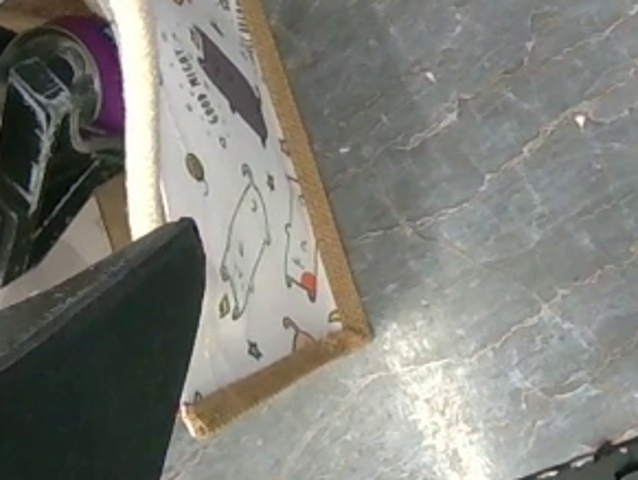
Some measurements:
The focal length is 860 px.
Could you check which is nearer to the camera, point x=226, y=150 or point x=55, y=84?
Answer: point x=55, y=84
What's the 3D distance point x=439, y=224 to point x=226, y=150, in inches? Just the number.
Answer: 4.7
Give me the depth of point x=235, y=461. Report lengths in inches. Just the number.
Answer: 19.2
How far from point x=358, y=218 is point x=525, y=106, in inches? Just the number.
Answer: 4.1
What depth would a depth sensor at the camera report for point x=439, y=224, in inches? Just the number.
Answer: 17.0
